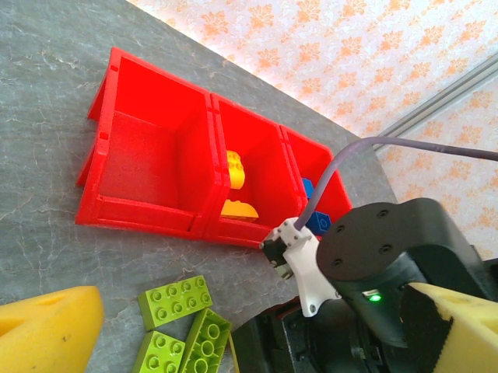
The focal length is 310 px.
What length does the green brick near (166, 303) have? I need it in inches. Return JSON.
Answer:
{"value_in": 2.6}
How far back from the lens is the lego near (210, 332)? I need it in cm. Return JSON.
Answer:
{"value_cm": 29.3}
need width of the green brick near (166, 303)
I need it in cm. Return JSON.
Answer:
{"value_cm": 3.0}
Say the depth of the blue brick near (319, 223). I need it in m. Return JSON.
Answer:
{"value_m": 0.450}
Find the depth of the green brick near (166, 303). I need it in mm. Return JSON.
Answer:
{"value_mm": 275}
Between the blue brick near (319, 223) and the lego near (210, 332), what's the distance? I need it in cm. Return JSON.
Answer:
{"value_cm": 22.9}
